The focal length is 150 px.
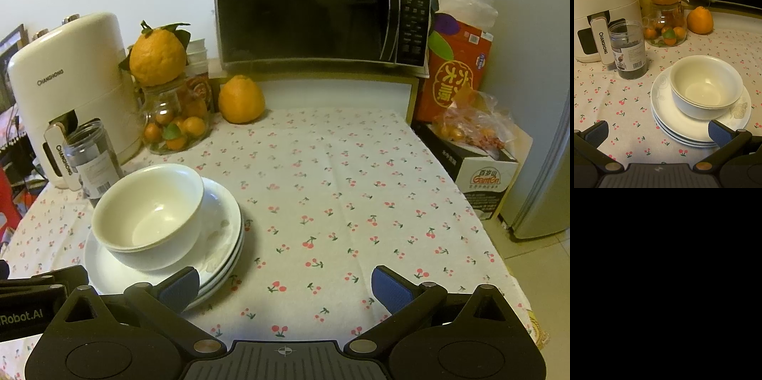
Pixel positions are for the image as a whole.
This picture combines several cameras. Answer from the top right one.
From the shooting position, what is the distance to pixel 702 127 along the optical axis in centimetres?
23.0

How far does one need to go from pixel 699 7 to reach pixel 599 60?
0.371 meters

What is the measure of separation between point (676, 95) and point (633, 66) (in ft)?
0.500

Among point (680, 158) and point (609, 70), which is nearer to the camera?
point (680, 158)

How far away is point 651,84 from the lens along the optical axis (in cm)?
33.1

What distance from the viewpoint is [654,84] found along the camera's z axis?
260mm

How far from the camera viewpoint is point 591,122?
26.3 cm

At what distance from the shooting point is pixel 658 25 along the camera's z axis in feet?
1.376

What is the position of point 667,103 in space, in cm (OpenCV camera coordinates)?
(-0.2, 1.6, 25.5)

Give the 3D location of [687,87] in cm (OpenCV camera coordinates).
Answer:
(3.4, -1.0, 26.4)

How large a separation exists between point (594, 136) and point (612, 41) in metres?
0.226

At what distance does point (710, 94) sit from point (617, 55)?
0.199 meters

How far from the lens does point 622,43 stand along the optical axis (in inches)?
10.90

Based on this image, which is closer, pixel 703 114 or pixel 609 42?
pixel 703 114

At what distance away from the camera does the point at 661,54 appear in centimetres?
40.8

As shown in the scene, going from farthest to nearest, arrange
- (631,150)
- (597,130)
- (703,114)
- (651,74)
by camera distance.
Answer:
(651,74) → (631,150) → (703,114) → (597,130)

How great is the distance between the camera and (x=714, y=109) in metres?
0.192

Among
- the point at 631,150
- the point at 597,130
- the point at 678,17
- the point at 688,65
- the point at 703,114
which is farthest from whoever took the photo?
the point at 678,17

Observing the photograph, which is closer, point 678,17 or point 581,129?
point 581,129

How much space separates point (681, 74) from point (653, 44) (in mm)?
231

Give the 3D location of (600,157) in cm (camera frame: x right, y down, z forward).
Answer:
(-3.2, 3.2, 6.6)

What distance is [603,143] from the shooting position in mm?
235

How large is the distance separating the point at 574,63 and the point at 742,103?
0.449 metres
